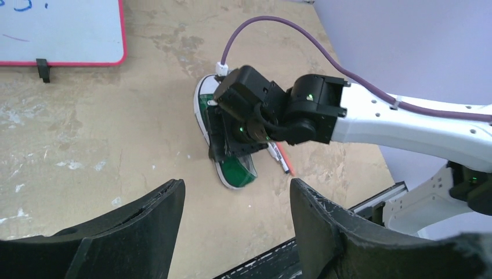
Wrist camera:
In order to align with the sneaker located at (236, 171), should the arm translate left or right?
Left

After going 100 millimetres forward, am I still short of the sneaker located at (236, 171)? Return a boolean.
True

